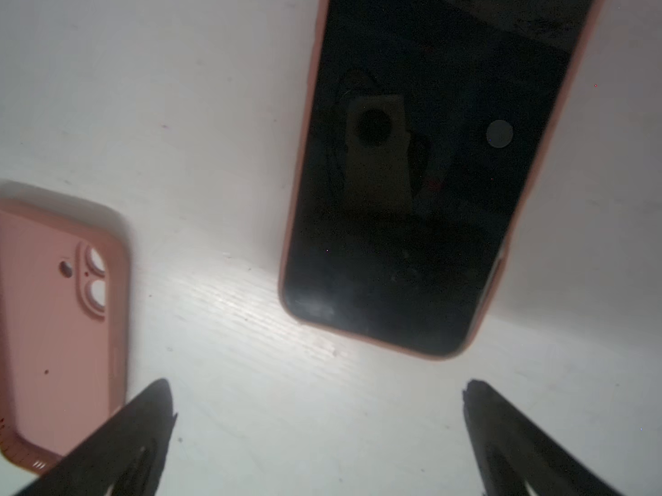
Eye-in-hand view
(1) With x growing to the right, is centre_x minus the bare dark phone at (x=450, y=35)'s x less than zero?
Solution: yes
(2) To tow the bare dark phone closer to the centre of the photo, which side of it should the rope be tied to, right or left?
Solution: left
